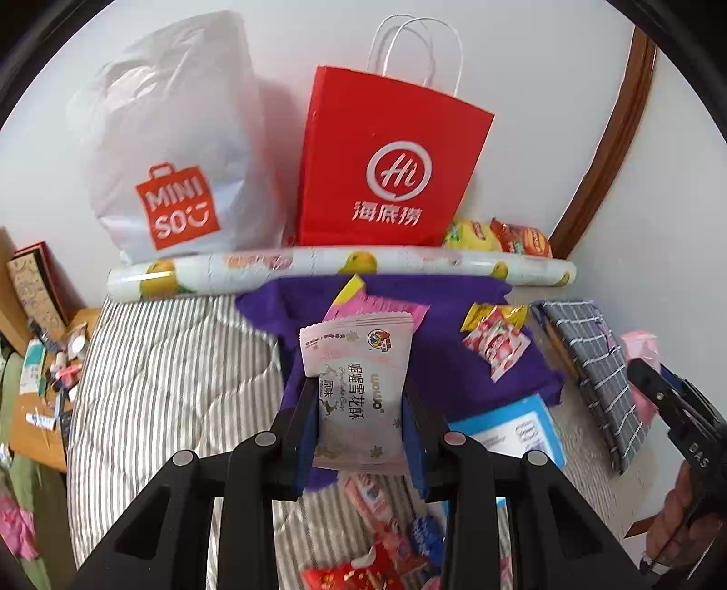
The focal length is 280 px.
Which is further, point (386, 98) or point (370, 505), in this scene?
point (386, 98)

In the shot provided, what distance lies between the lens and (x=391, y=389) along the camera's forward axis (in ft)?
0.365

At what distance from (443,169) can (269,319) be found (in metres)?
0.286

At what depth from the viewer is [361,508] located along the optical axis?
0.172m

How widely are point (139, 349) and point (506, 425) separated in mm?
393

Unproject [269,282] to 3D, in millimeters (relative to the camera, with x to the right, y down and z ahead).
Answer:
(-102, -37, 307)

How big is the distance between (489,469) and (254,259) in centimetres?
30.5

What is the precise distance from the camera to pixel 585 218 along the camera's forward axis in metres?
0.533

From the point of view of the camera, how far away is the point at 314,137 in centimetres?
25.9

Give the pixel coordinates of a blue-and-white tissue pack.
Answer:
[514,431]

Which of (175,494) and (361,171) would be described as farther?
(361,171)

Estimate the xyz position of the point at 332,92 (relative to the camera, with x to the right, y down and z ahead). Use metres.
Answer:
(-0.026, -0.230, 0.220)

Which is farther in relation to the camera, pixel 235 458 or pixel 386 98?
pixel 386 98

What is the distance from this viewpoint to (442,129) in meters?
0.274

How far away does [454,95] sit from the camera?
325 mm

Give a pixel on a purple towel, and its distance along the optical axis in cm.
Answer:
(436, 300), 38.4 cm

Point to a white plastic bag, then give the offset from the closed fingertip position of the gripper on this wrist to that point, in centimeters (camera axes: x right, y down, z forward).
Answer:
(177, 150), offset (-17.4, -19.4, 6.3)

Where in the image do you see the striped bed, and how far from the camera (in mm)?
[173, 377], 241 mm

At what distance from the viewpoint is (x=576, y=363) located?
0.351 metres

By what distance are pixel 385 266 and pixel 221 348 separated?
0.728 ft

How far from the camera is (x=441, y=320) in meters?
0.366

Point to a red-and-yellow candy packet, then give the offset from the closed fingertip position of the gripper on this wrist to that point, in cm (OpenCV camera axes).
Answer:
[493, 338], offset (17.2, -0.4, 19.4)
